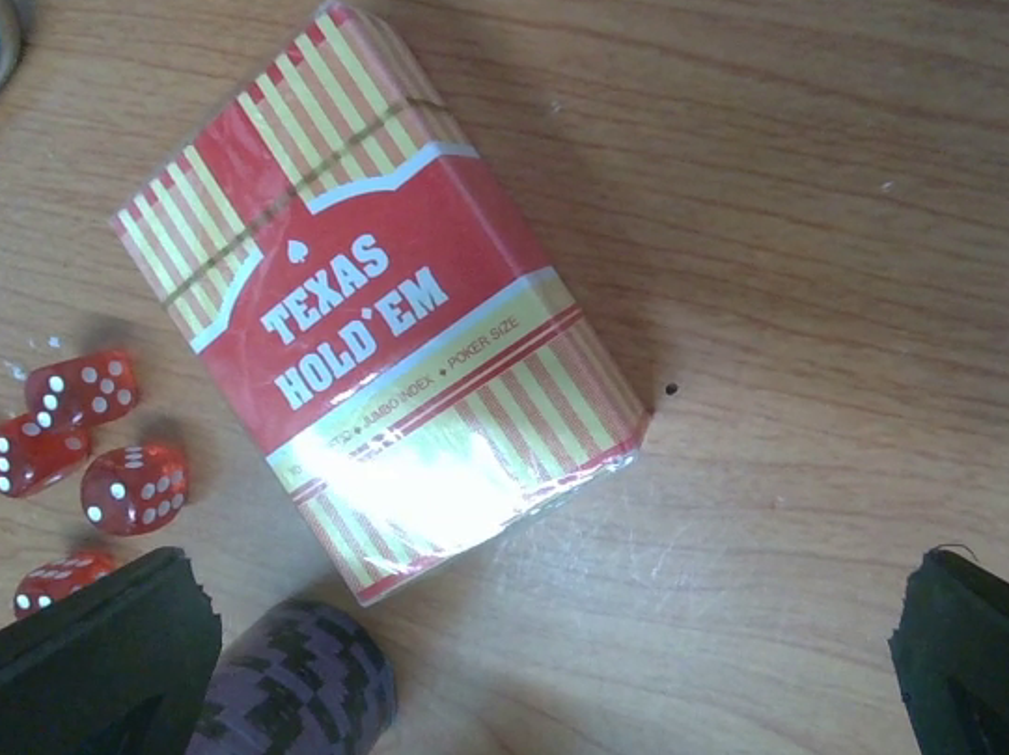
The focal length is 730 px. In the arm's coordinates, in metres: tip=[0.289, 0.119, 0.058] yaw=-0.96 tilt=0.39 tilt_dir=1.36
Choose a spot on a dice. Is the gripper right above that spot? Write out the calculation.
Dice: at (27, 459)
Spot straight below the gripper: (621, 462)
Offset right in the picture ≈ -0.134 m
Offset up in the picture ≈ -0.008 m
Picture right, in the arm's axes = (cos(yaw), sin(yaw)) = (cos(-0.96), sin(-0.96)) = (0.574, -0.819)
Picture up, in the arm's axes = (-sin(yaw), cos(yaw)) = (0.819, 0.574)
Move = offset right · picture right + offset up · picture up = -0.134 · (0.574, -0.819) + (-0.008) · (0.819, 0.574) = (-0.083, 0.105) m
Goal = tip + move = (0.289, 0.119) + (-0.083, 0.105) = (0.206, 0.224) m
Length of the move = √((-0.083)² + 0.105²) = 0.134 m
Lined up (within 0.02 m)? 0.134 ≥ 0.02, so no
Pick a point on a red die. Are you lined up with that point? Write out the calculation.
Red die: at (135, 487)
Spot straight below the gripper: (621, 462)
Offset right in the picture ≈ -0.104 m
Offset up in the picture ≈ -0.011 m
Picture right, in the arm's axes = (cos(yaw), sin(yaw)) = (cos(-0.96), sin(-0.96)) = (0.574, -0.819)
Picture up, in the arm's axes = (-sin(yaw), cos(yaw)) = (0.819, 0.574)
Move = offset right · picture right + offset up · picture up = -0.104 · (0.574, -0.819) + (-0.011) · (0.819, 0.574) = (-0.069, 0.079) m
Goal = tip + move = (0.289, 0.119) + (-0.069, 0.079) = (0.220, 0.198) m
Length of the move = √((-0.069)² + 0.079²) = 0.105 m
Lined up (within 0.02 m)? 0.105 ≥ 0.02, so no
